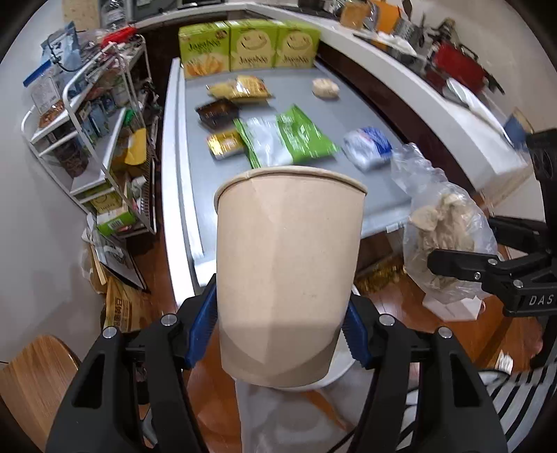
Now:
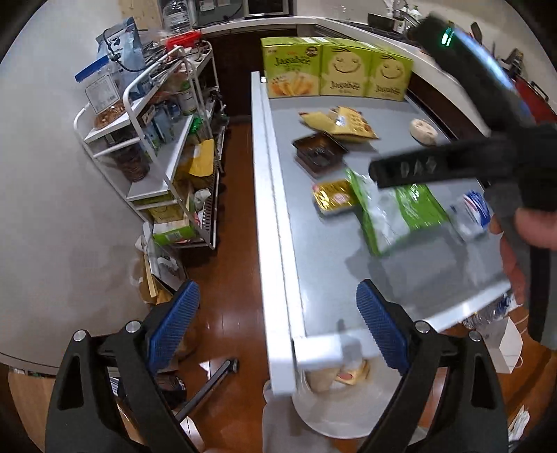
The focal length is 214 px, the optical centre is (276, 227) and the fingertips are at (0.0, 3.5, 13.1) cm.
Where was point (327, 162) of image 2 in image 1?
[223, 119]
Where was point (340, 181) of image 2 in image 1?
[231, 131]
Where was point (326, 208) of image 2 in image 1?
[218, 153]
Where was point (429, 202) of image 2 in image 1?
[317, 136]
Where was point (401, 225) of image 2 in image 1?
[286, 156]
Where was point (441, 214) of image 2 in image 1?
[332, 146]
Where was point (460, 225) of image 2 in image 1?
[354, 155]
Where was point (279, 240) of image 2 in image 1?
[180, 182]
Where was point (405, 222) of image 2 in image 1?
[289, 154]
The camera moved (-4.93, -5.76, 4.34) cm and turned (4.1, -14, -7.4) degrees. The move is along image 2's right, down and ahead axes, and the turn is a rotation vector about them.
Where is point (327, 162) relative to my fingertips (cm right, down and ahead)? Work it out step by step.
In image 1: (223, 119)
Lens distortion: too large to triangulate
Depth by eye ≈ 24.6 cm
Right of the camera ≈ 6.1 cm
Down from the camera ≈ -7.9 cm
From the fingertips = (right, down, depth) − fingertips = (6.1, -7.9, 24.6) − (0.0, 3.5, 13.1) = (6.1, -11.4, 11.5) cm
Is that point where the fingertips would close? no
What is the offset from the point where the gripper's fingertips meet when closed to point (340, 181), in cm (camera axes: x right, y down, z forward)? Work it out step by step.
In image 1: (231, 131)
Lens distortion: too large to triangulate
Depth by eye ≈ 22.3 cm
Right of the camera ≈ 7.0 cm
Down from the camera ≈ -5.0 cm
From the fingertips = (right, down, depth) − fingertips = (7.0, -5.0, 22.3) − (0.0, 3.5, 13.1) = (7.0, -8.5, 9.2) cm
Is that point where the fingertips would close? no
